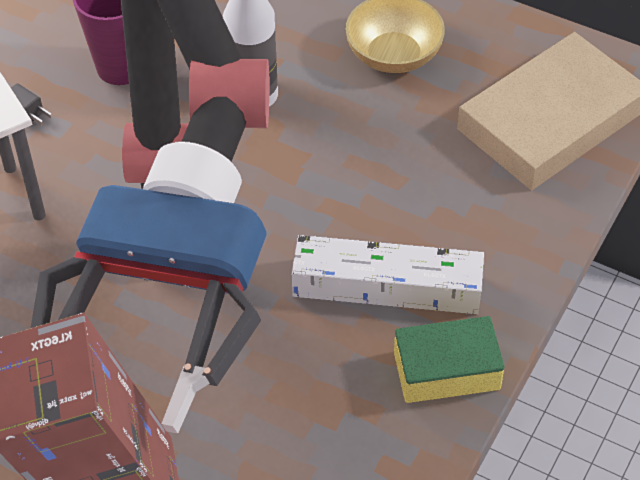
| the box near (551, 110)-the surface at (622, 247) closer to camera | box near (551, 110) |
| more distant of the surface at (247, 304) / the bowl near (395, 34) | bowl near (395, 34) |
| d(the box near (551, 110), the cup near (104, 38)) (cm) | 46 |
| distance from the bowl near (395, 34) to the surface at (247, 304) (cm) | 64 |
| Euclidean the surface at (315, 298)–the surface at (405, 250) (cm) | 10 |
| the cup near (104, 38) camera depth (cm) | 152 |
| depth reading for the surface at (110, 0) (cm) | 157 |
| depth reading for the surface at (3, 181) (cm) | 151 |
